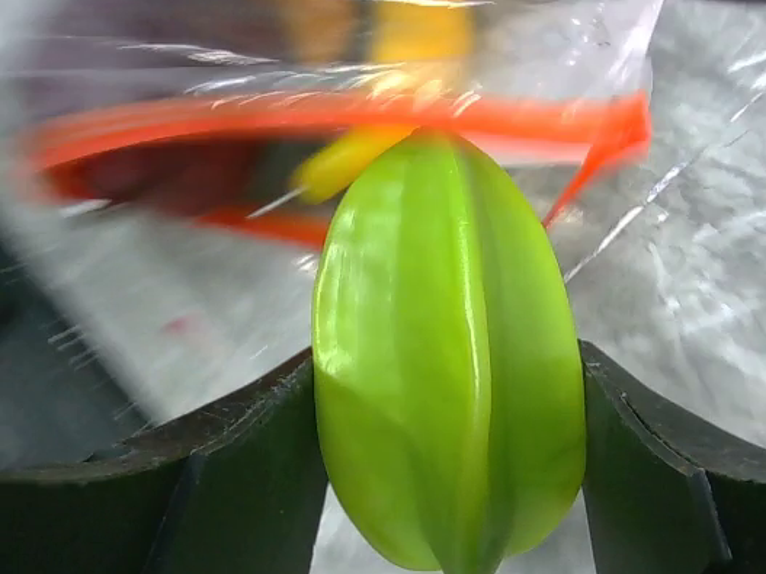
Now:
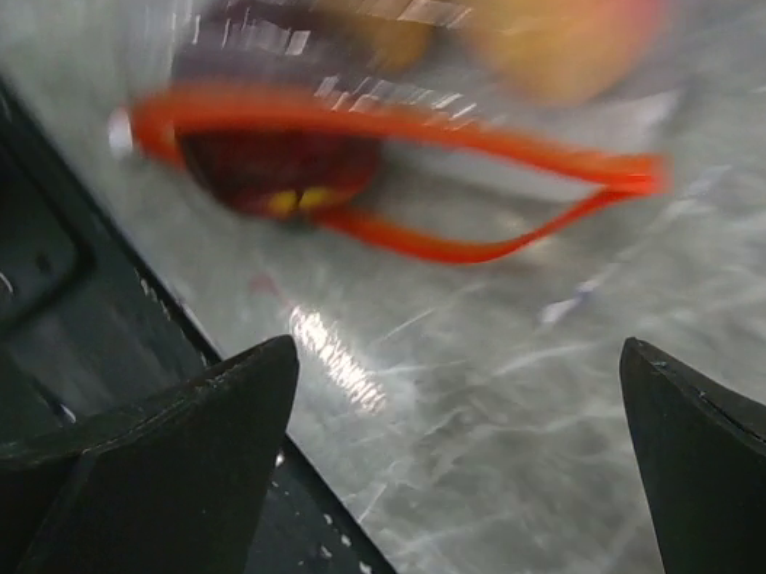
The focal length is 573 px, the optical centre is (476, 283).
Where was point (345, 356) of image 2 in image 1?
hidden
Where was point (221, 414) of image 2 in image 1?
on the gripper
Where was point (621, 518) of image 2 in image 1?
[572, 573]
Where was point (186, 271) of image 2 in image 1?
[106, 315]
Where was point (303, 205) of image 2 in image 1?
moved
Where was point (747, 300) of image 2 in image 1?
[714, 322]
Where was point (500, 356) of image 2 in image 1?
hidden
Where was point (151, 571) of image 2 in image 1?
on the gripper
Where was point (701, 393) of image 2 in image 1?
on the gripper
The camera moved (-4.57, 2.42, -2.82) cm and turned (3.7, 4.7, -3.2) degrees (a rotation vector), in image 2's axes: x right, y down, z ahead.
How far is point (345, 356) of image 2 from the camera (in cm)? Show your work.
Match in image 1: hidden, so can't triangulate
Depth by eye: about 23.8 cm
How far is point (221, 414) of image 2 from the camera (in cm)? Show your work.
Match in image 1: it moves with the camera, so can't triangulate
Depth by eye: about 10.8 cm
